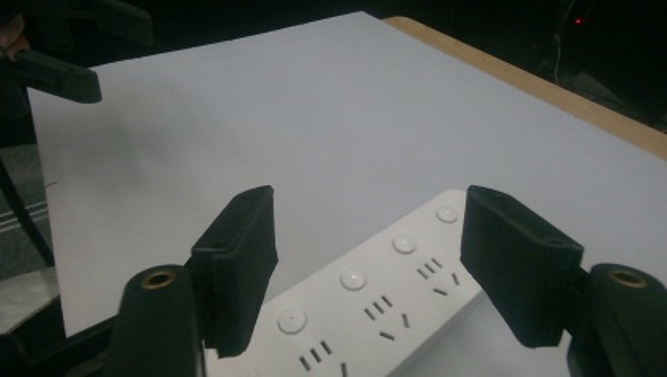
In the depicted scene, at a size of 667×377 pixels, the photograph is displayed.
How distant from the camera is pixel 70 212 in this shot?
10.49 inches

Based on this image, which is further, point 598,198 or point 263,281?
point 598,198

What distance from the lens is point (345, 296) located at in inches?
7.58

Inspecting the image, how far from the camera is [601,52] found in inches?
65.33

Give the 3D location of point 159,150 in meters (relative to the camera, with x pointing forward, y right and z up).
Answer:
(0.326, -0.166, 0.037)

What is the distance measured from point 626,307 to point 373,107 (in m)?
0.36

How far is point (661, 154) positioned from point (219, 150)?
468mm

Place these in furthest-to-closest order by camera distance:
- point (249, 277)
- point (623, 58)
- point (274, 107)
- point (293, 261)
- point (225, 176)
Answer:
point (623, 58) > point (274, 107) > point (225, 176) > point (293, 261) > point (249, 277)

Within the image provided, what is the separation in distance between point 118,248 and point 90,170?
101mm

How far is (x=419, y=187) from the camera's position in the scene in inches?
12.02

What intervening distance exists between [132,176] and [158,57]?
0.24 metres

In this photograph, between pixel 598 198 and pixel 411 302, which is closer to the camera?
pixel 411 302

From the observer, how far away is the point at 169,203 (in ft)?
0.91

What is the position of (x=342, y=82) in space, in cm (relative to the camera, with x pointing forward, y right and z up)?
(43.7, 1.2, 13.5)

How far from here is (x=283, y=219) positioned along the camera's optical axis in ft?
0.89

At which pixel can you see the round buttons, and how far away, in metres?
[353, 278], 0.199 metres

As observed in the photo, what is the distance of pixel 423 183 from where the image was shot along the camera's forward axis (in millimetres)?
310

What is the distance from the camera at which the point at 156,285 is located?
6.4 centimetres
